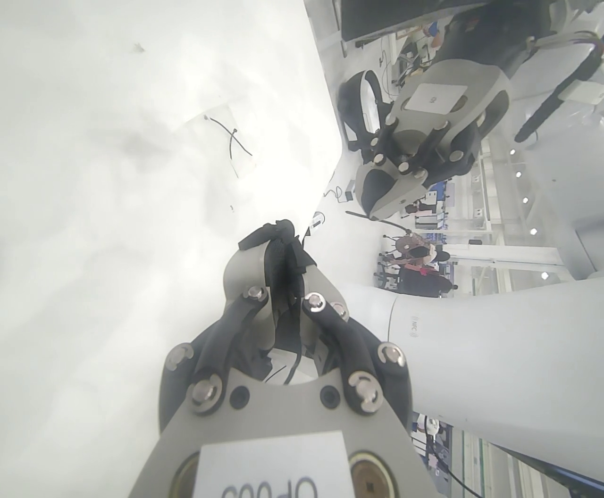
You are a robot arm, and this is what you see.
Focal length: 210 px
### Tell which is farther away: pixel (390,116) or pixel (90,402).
pixel (90,402)

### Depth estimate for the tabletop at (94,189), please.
21.3 cm

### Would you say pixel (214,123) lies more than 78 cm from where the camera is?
no

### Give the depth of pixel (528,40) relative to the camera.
13.3 cm

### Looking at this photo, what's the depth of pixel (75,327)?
20.7 cm

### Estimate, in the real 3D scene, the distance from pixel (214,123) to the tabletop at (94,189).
18.8 cm

